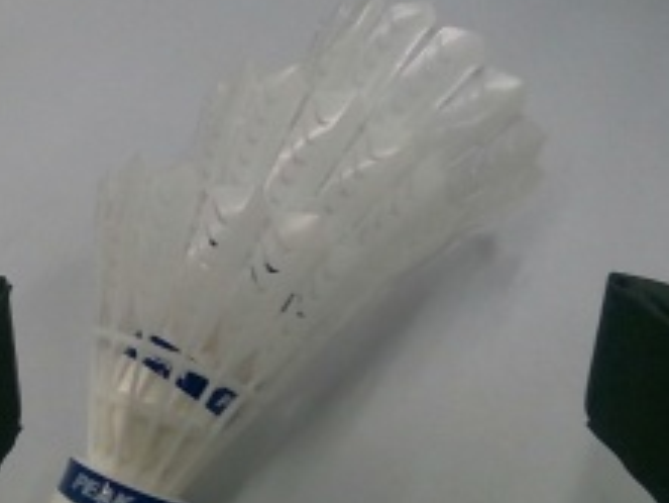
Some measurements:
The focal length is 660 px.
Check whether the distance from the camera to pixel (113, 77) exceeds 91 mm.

Yes.

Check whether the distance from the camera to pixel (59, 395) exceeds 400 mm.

No.

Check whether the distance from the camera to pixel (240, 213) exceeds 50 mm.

Yes.

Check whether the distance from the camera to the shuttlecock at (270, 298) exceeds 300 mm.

No.

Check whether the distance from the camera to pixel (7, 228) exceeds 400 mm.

No.

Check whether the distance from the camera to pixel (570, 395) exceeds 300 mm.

No.

